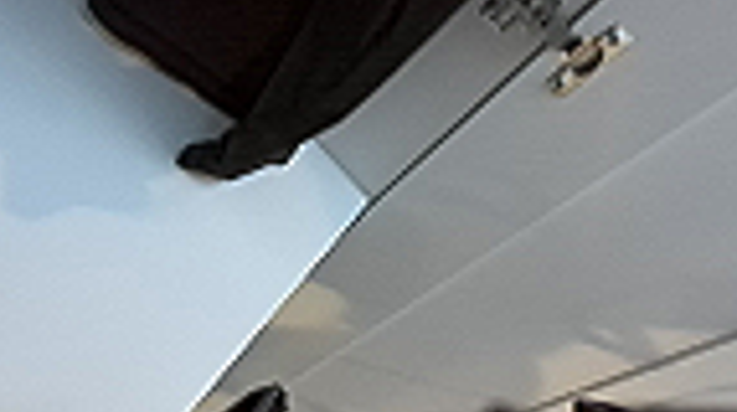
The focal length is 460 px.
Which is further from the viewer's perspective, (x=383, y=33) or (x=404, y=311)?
(x=404, y=311)

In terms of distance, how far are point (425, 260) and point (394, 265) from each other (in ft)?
0.101

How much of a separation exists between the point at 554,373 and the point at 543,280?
0.386 ft

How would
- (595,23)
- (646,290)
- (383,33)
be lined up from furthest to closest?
1. (646,290)
2. (595,23)
3. (383,33)

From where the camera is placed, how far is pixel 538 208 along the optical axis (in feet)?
1.220

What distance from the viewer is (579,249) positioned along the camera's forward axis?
38.2 centimetres

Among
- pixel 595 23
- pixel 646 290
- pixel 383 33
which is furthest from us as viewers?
pixel 646 290

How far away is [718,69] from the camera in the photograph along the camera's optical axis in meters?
0.294

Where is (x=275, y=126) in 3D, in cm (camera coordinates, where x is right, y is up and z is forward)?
(-5.6, 4.8, 27.8)

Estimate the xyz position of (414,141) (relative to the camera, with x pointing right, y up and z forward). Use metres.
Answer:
(0.036, 0.051, 0.370)

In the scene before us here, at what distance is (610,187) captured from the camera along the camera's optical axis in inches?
13.73

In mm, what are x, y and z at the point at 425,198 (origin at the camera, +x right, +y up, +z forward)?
(47, 6, 393)

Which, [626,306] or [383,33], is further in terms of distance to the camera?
[626,306]

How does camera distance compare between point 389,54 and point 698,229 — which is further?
point 698,229

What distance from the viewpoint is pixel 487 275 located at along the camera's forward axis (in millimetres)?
418

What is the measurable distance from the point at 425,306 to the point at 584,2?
11.30 inches

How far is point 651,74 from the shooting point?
304mm

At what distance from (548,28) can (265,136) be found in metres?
0.190

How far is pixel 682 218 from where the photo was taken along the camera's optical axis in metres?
0.348

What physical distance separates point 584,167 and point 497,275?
0.121 metres

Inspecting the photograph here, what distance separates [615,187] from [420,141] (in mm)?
146

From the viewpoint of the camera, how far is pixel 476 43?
0.321 metres

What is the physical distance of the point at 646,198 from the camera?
34.6 centimetres
